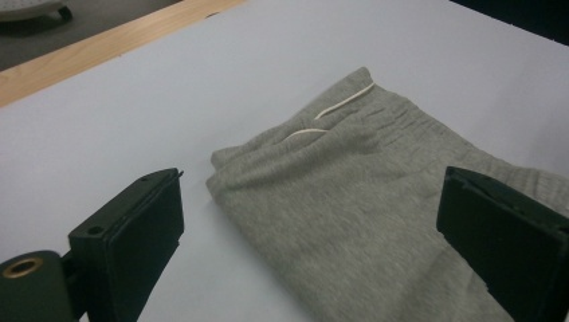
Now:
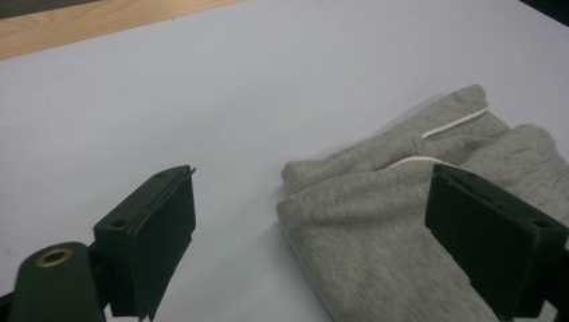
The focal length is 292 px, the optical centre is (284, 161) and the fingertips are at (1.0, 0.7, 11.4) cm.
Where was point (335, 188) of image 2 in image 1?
[242, 162]
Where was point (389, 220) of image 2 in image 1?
[287, 178]
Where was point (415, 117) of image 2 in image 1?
[316, 100]
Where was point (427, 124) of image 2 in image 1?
[324, 104]
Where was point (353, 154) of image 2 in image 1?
[258, 137]
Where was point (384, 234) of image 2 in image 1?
[284, 188]
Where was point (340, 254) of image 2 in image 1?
[251, 207]
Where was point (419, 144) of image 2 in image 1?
[305, 121]
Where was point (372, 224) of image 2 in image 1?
[274, 183]
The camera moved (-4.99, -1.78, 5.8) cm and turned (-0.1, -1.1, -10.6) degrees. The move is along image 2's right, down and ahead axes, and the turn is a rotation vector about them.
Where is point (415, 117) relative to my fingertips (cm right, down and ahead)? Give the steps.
In image 1: (316, 100)
Lens distortion: small
Without the rotation = (316, 100) rotated by (0.1, 1.1, 10.6) degrees = (332, 107)
Disparity in x = 332 - 415 = -83 px
Pixels from centre = 332 - 284 = 48 px
Depth = (focal length · move right - pixels from centre · move ahead) / disparity = (292 · (-4.99) - 48 · 5.8) / (-83) = (-1457.08 - 278.4) / (-83) = -1735.48 / (-83) = 20.9 cm
Right of the camera = (x - centre x) · depth / focal length = (415 - 284) · 20.9 / 292 = 9.4 cm
Down from the camera = (y - centre y) · depth / focal length = (117 - 161) · 20.9 / 292 = -3.1 cm
From the fingertips = (right, down, depth) - fingertips = (9.4, -3.1, 20.9) - (1.0, 0.7, 11.4) = (8.4, -3.8, 9.5) cm
Would closing now pinch that exact spot? no
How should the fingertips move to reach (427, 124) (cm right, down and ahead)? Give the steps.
In image 1: (324, 104)
Lens distortion: small
Without the rotation = (324, 104) rotated by (0.1, 1.1, 10.6) degrees = (340, 112)
Disparity in x = 340 - 427 = -87 px
Pixels from centre = 340 - 284 = 56 px
Depth = (focal length · move right - pixels from centre · move ahead) / disparity = (292 · (-4.99) - 56 · 5.8) / (-87) = (-1457.08 - 324.8) / (-87) = -1781.88 / (-87) = 20.5 cm
Right of the camera = (x - centre x) · depth / focal length = (427 - 284) · 20.5 / 292 = 10.0 cm
Down from the camera = (y - centre y) · depth / focal length = (124 - 161) · 20.5 / 292 = -2.6 cm
From the fingertips = (right, down, depth) - fingertips = (10.0, -2.6, 20.5) - (1.0, 0.7, 11.4) = (9.0, -3.3, 9.1) cm
Would closing now pinch that exact spot? no
